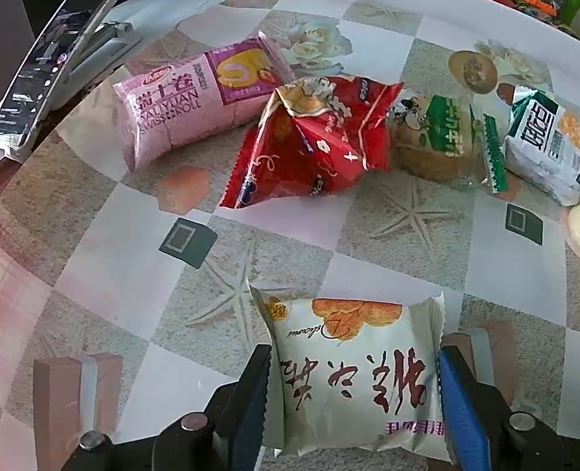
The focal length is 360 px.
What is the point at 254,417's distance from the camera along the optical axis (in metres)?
0.088

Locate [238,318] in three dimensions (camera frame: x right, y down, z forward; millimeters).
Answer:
(-22, 34, 144)

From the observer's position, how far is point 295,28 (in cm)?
25.0

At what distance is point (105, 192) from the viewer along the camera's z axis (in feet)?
0.579

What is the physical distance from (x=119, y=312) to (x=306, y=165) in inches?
4.17

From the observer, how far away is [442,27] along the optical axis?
9.75 inches

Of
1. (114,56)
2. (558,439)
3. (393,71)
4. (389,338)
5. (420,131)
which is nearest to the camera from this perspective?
(558,439)

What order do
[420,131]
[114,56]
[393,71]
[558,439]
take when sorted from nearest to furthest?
[558,439] → [420,131] → [393,71] → [114,56]

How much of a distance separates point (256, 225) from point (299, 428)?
0.092 metres

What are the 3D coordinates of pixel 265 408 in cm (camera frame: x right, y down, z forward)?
(-0.9, 5.4, 10.5)

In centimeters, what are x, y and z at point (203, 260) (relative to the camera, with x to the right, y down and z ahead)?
(-3.9, 1.1, 15.9)

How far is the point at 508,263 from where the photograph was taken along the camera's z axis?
0.498 ft

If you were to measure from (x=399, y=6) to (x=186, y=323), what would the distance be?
0.336m

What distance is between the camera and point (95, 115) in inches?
7.11

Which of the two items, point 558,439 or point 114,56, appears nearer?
point 558,439

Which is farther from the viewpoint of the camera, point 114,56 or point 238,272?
point 114,56

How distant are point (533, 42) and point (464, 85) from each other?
5.56 inches

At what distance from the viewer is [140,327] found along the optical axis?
5.67 inches

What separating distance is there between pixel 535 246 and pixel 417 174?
7.5cm

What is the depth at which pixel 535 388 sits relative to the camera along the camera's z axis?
12.0 cm

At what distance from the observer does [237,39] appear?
249mm

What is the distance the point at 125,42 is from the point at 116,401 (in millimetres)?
288

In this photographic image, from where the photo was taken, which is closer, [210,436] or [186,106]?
[210,436]
